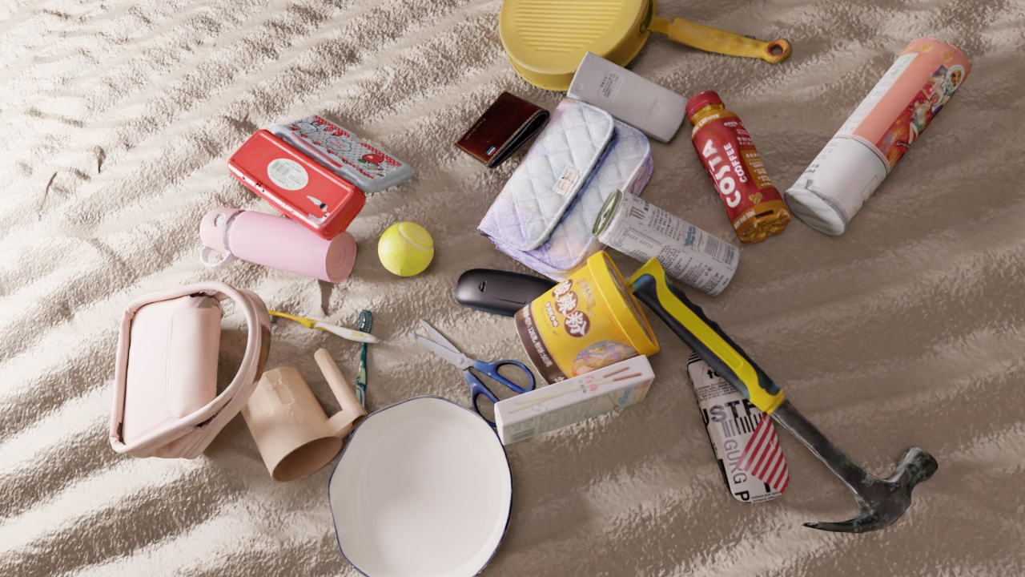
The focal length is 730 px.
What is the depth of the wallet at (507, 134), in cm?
88.0
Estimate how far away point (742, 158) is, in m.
0.77
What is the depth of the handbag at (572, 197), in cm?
83.3
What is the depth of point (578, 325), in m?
0.71
